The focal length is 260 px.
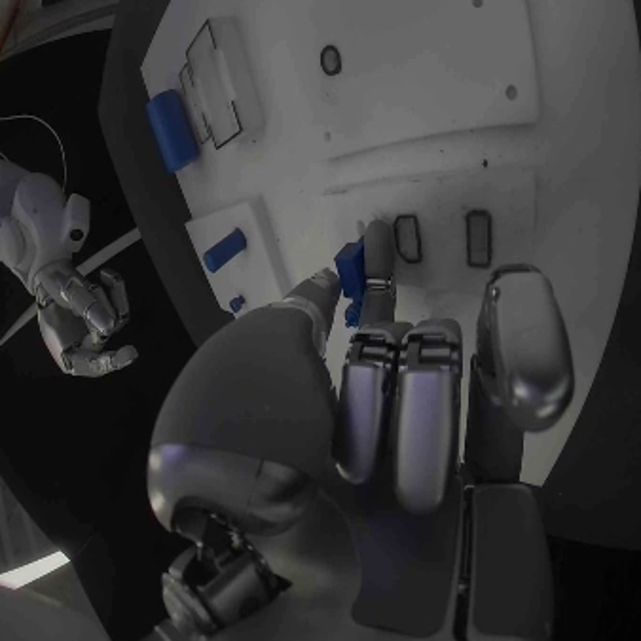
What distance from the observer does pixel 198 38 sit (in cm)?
11.7

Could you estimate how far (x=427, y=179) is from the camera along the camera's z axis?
105mm

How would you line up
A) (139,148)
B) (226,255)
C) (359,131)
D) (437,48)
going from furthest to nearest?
(139,148) → (226,255) → (359,131) → (437,48)

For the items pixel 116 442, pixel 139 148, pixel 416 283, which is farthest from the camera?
pixel 116 442

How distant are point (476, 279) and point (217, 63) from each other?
0.18 meters

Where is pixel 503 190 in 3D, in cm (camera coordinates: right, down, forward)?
(7.6, -4.2, 8.5)

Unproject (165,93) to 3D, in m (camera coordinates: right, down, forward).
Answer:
(-0.139, -0.157, 0.168)

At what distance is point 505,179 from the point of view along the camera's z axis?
0.08 meters

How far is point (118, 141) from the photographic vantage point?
0.35m

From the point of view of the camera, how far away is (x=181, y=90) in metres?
0.18

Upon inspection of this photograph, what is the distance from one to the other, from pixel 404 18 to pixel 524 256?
0.10 meters

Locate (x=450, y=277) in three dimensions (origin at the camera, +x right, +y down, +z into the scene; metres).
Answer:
(0.067, -0.017, 0.122)

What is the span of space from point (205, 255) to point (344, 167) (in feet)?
0.40

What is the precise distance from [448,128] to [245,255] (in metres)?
0.18

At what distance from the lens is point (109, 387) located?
72.9 centimetres

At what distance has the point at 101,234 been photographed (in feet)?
3.03

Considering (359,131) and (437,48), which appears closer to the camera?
(437,48)

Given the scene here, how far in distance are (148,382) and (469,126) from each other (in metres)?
1.04

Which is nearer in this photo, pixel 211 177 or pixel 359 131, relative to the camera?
pixel 359 131

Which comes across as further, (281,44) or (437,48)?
(281,44)

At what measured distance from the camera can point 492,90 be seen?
0.224 feet

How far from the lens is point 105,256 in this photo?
35.44 inches

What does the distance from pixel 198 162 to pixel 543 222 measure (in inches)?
10.75
